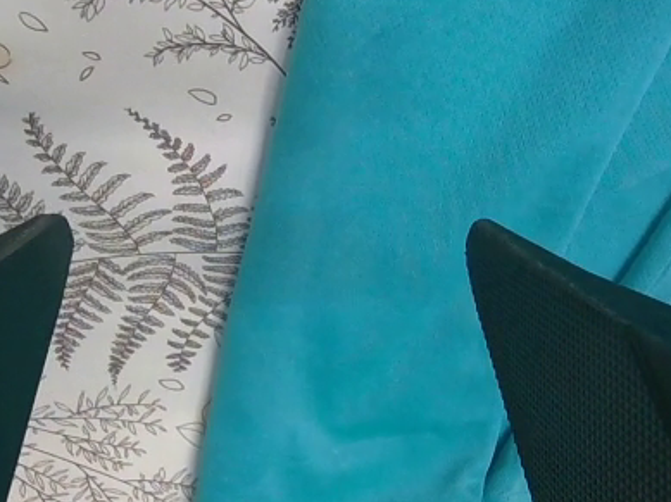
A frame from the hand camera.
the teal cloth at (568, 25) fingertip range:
4.6 in
